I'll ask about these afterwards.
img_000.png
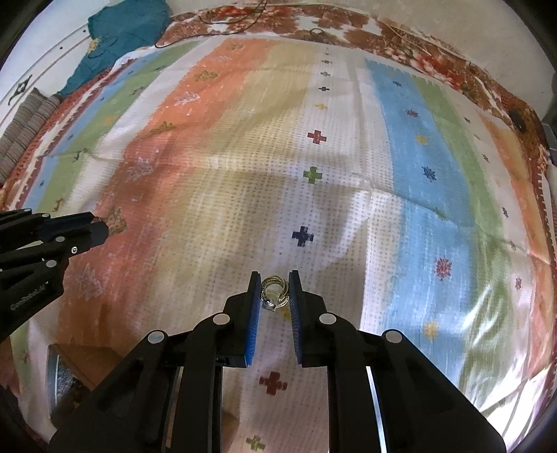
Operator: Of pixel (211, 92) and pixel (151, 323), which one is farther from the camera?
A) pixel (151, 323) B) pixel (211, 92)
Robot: B
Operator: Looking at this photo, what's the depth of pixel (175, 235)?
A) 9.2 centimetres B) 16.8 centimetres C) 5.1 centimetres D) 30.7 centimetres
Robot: B
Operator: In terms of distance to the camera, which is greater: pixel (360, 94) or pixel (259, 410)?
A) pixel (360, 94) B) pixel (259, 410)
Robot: A
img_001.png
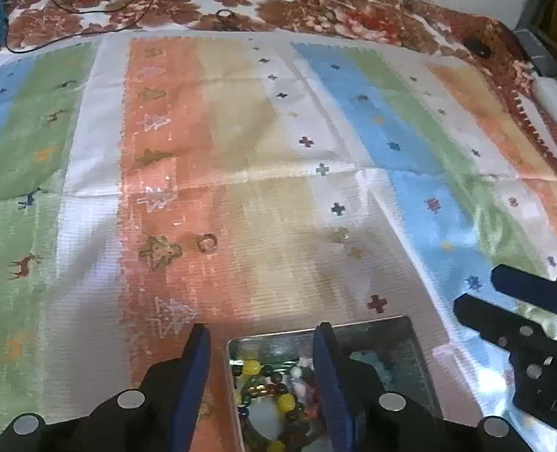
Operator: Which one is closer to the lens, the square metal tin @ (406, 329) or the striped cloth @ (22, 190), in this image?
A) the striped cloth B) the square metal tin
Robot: B
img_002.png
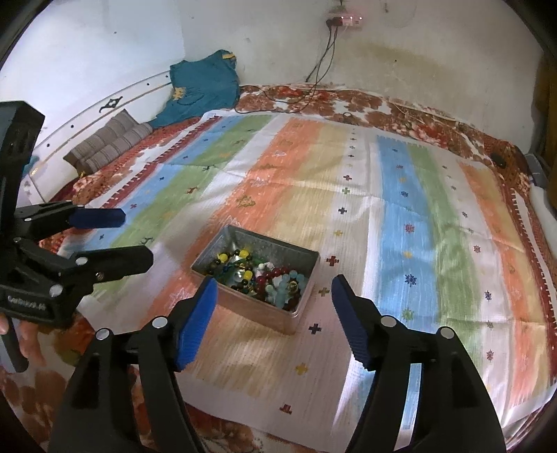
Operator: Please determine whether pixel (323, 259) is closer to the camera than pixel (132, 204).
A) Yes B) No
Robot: A
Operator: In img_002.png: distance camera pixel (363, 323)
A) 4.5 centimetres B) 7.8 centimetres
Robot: B
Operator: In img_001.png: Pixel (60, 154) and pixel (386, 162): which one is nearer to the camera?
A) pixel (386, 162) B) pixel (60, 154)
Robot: B
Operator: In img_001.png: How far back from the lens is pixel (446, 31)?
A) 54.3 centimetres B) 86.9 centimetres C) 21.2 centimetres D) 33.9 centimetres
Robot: B
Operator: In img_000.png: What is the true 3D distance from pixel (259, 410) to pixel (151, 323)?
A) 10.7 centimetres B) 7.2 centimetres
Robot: A
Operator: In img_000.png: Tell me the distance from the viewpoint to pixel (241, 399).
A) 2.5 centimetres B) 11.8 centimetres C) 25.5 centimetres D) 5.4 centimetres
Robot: B
